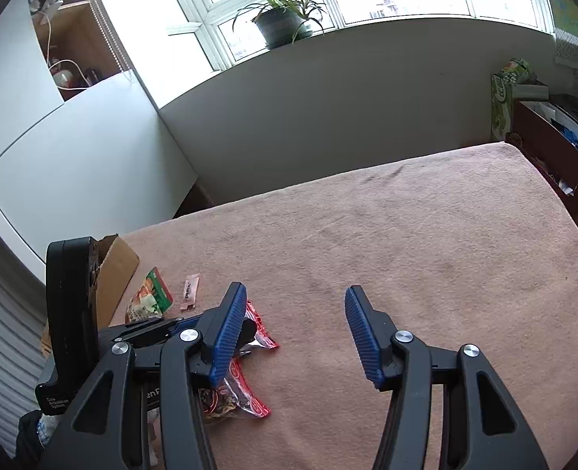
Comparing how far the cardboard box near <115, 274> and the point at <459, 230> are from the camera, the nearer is the point at <459, 230>.
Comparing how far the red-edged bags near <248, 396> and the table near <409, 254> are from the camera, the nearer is the red-edged bags.
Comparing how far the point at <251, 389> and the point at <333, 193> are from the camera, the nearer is the point at <251, 389>.
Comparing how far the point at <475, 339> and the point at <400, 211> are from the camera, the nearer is the point at <475, 339>.
